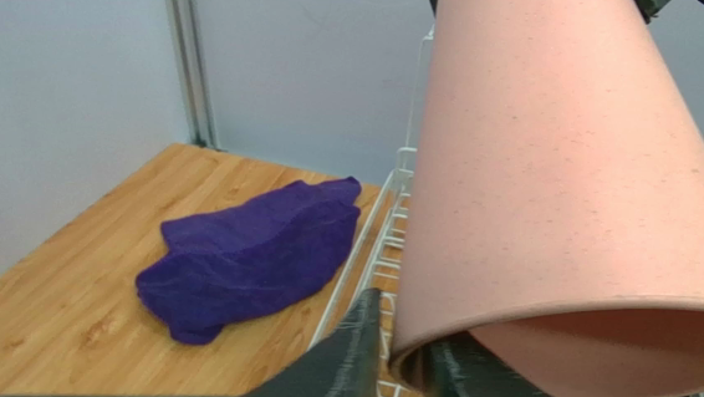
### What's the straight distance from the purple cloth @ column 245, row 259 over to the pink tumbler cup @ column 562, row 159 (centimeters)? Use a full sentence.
Measured in 3D, the distance from the purple cloth @ column 245, row 259 to the pink tumbler cup @ column 562, row 159 is 55.2 centimetres.

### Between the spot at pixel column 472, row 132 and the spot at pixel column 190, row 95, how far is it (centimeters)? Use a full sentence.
The distance of the spot at pixel column 190, row 95 from the spot at pixel column 472, row 132 is about 80.3 centimetres.

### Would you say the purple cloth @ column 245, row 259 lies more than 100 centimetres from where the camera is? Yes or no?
No

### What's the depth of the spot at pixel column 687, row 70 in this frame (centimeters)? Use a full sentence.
The image puts the spot at pixel column 687, row 70 at a depth of 62.0 centimetres.

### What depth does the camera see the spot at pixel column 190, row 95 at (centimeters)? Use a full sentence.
Seen from the camera, the spot at pixel column 190, row 95 lies at a depth of 86.8 centimetres.

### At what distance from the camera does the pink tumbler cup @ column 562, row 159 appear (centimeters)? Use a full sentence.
The depth of the pink tumbler cup @ column 562, row 159 is 10.6 centimetres.

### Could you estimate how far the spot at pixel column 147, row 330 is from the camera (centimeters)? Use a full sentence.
From the lens, the spot at pixel column 147, row 330 is about 55.3 centimetres away.

